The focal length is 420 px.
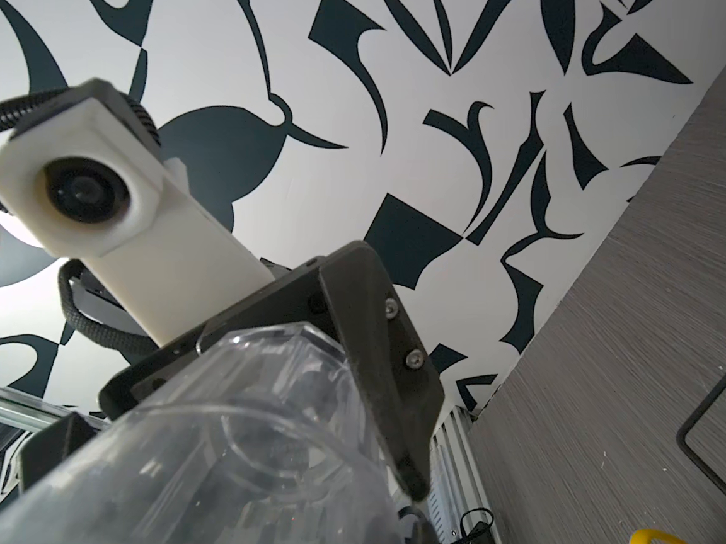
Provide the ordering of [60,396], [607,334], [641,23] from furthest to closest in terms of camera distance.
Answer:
[60,396] → [641,23] → [607,334]

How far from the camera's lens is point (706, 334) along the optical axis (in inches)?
14.22

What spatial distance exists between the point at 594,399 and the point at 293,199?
43.9 centimetres

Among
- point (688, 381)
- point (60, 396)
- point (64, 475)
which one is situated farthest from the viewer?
point (60, 396)

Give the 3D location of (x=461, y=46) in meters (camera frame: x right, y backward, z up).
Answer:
(0.121, -0.518, 0.253)

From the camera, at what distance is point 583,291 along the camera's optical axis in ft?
1.75

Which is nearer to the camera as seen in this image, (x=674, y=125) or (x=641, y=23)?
(x=641, y=23)

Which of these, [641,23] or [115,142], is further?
[641,23]

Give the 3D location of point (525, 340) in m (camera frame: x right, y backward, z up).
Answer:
(0.266, -0.662, -0.106)

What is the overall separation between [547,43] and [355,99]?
244 millimetres

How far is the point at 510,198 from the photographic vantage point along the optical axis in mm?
581

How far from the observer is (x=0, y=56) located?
533 millimetres

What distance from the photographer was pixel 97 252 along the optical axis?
0.14 m

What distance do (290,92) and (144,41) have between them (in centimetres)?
16.6

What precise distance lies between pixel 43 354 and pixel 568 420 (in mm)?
742

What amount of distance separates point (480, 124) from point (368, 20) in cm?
17.7

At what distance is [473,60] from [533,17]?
81mm

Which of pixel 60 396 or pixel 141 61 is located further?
pixel 60 396

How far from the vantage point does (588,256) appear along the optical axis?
0.61m

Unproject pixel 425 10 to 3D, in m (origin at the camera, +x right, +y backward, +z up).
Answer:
(0.075, -0.506, 0.283)

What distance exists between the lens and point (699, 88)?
20.85 inches

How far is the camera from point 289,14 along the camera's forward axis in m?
0.51

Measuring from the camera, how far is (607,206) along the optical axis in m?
0.58
